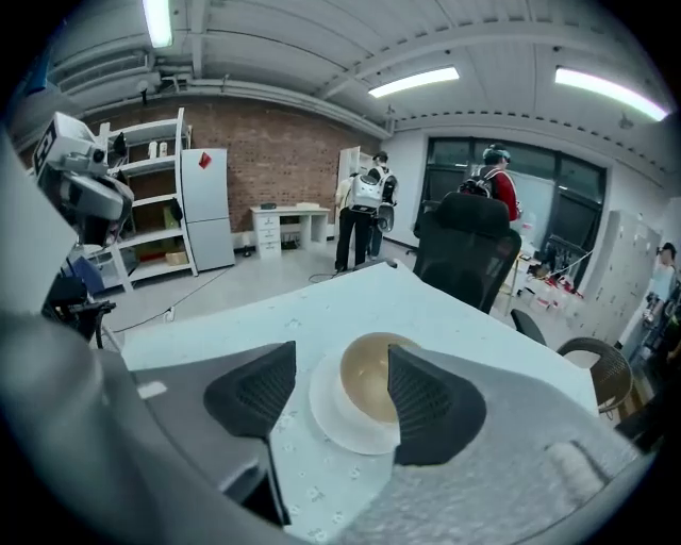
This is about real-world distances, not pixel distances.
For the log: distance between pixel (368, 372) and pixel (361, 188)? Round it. Around 1.5 meters, point to point.
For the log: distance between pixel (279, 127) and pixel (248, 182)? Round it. Around 1.1 meters, point to point.
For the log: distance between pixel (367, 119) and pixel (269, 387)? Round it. Around 4.4 meters, point to point.
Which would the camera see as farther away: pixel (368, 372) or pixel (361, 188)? The more distant is pixel (361, 188).
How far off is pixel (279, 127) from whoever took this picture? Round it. Pixel (279, 127) sits about 2.0 meters away.
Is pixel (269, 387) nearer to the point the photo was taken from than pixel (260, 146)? Yes.
